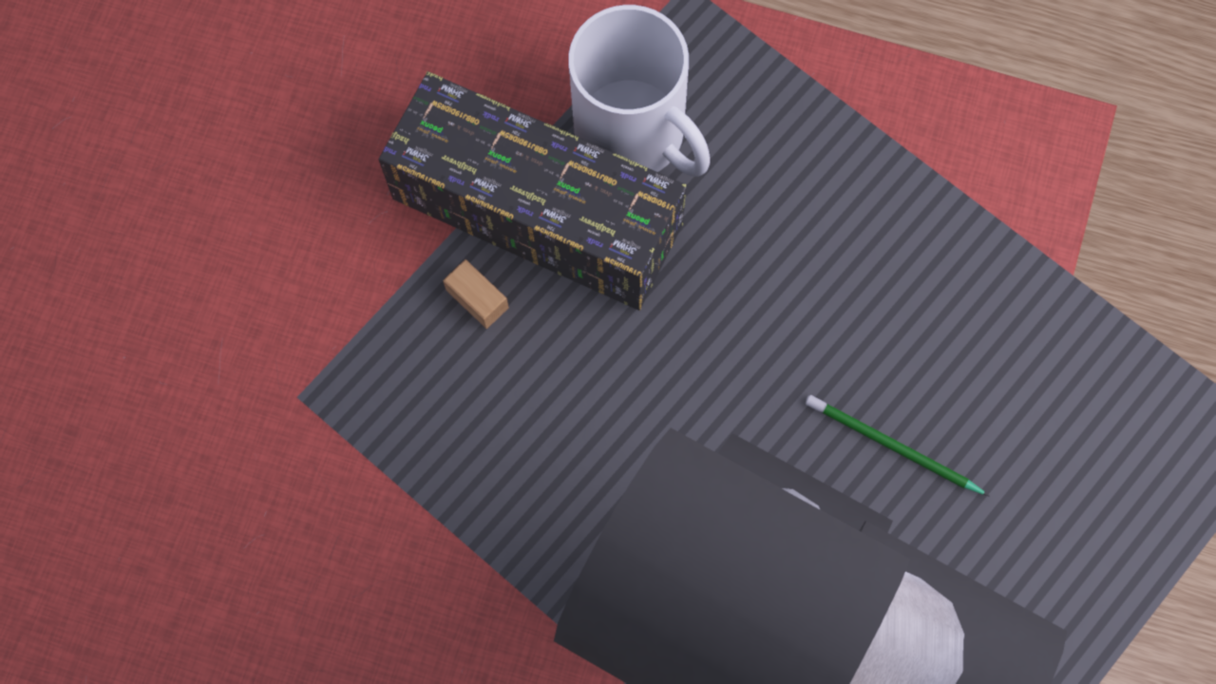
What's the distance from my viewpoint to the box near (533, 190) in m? Approximately 1.138 m.
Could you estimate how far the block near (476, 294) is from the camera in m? The camera is 1.171 m from the block near (476, 294).
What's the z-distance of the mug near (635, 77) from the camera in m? The depth is 1.232 m.
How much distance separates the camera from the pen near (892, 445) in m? About 1.154 m.
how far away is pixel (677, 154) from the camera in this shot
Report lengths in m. Estimated at 1.191 m.
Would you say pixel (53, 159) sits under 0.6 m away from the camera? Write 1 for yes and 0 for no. 0
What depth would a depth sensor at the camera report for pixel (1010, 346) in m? The depth is 1.180 m.
